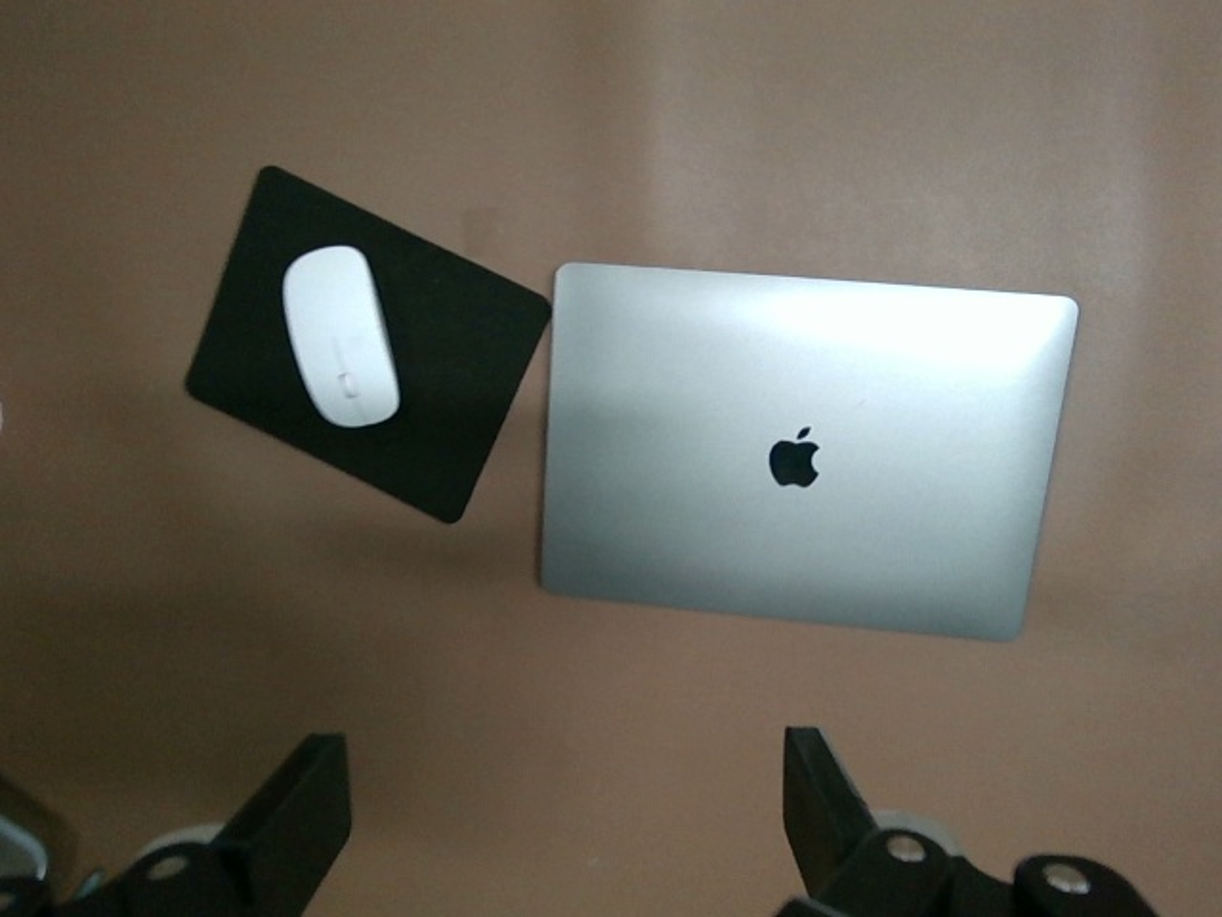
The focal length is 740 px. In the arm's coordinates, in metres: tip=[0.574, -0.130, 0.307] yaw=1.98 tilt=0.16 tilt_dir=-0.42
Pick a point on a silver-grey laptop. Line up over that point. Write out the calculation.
Silver-grey laptop: pixel (778, 447)
Going straight down, the gripper lands at: (658, 470)
Gap right in the picture ≈ 0.072 m
Gap up in the picture ≈ 0.016 m
Picture right, in the arm's axes = (cos(yaw), sin(yaw)) = (cos(1.98), sin(1.98)) = (-0.398, 0.917)
Picture up, in the arm's axes = (-sin(yaw), cos(yaw)) = (-0.917, -0.398)
Move = gap right × picture right + gap up × picture up = 0.072 × (-0.398, 0.917) + 0.016 × (-0.917, -0.398) = (-0.043, 0.060) m
Target = tip + move = (0.574, -0.130) + (-0.043, 0.060) = (0.531, -0.070) m
Distance to move = √((-0.043)² + 0.060²) = 0.074 m
Lined up to begin with (within 0.02 m)? 0.074 ≥ 0.02, so no
